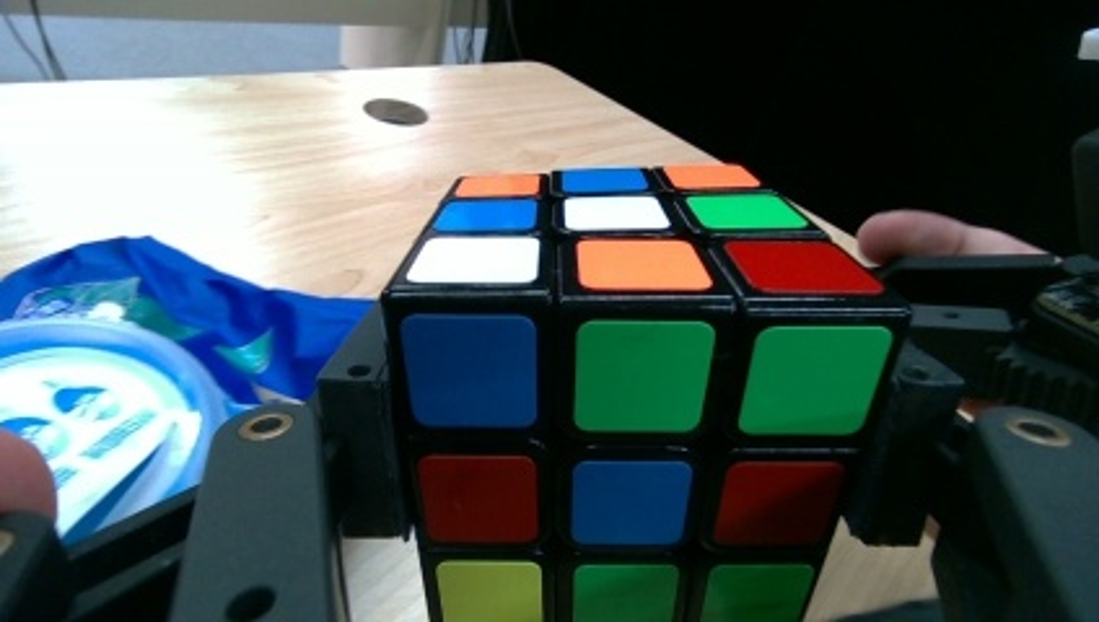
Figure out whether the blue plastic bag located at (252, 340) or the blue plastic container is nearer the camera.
blue plastic container

